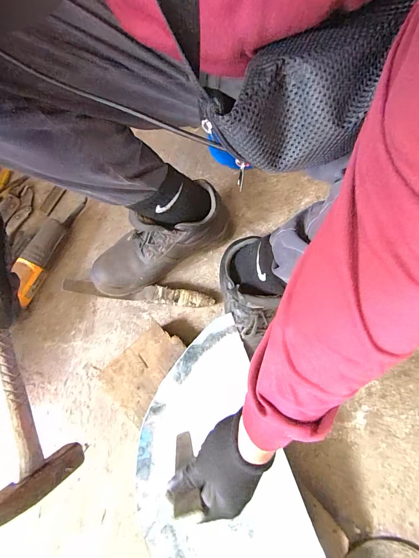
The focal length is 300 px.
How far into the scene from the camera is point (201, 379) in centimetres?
51.3

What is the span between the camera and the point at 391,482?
0.532 metres

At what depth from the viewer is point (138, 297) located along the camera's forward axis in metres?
0.615

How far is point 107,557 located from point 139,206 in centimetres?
59.6

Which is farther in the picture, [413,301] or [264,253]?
[264,253]

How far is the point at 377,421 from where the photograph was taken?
1.804 feet

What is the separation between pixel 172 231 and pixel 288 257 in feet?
0.703

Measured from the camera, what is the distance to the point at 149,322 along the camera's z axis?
608 mm

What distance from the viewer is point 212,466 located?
1.038 ft

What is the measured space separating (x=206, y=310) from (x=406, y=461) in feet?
1.500

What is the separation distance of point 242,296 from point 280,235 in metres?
0.120

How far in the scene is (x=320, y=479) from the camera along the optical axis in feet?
1.749

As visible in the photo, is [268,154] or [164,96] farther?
[164,96]

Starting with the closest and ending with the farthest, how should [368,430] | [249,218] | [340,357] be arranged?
[340,357] < [368,430] < [249,218]

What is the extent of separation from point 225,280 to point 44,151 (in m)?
0.307

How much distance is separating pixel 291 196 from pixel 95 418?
61.9cm

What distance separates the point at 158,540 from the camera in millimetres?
489

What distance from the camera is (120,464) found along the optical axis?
53.7 cm

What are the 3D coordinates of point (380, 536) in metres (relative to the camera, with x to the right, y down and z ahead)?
(0.296, 0.447, 0.515)

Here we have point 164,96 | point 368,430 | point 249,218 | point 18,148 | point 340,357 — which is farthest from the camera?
point 249,218

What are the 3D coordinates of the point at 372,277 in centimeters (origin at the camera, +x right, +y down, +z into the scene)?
(10.7, -0.1, 19.4)

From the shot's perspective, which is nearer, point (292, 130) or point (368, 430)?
point (292, 130)

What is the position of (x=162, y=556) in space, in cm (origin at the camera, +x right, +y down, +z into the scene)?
(-7.8, 46.1, 49.3)
